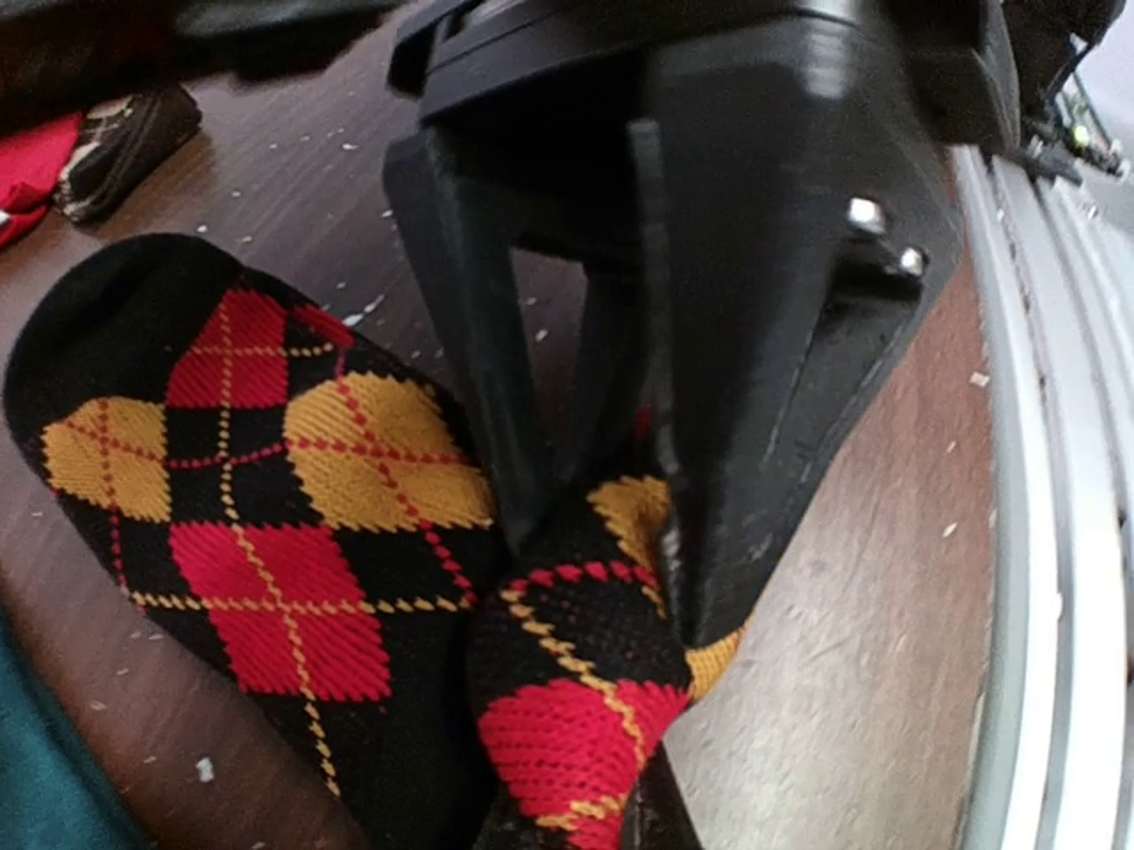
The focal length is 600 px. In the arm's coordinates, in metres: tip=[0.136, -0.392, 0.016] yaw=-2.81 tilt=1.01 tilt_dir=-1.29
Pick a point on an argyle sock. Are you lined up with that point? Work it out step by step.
Argyle sock: at (266, 479)
Spot straight below the gripper: (588, 746)
Offset right in the picture ≈ -0.064 m
Offset up in the picture ≈ 0.045 m
Picture right, in the arm's axes = (cos(yaw), sin(yaw)) = (cos(-2.81), sin(-2.81)) = (-0.946, -0.326)
Picture up, in the arm's axes = (-sin(yaw), cos(yaw)) = (0.326, -0.946)
Move = offset right * picture right + offset up * picture up = -0.064 * (-0.946, -0.326) + 0.045 * (0.326, -0.946) = (0.075, -0.022) m
New position = tip + move = (0.136, -0.392) + (0.075, -0.022) = (0.211, -0.414) m
Distance to move = sqrt(0.075^2 + (-0.022)^2) = 0.078 m
Lined up (within 0.02 m)? 0.078 >= 0.02, so no
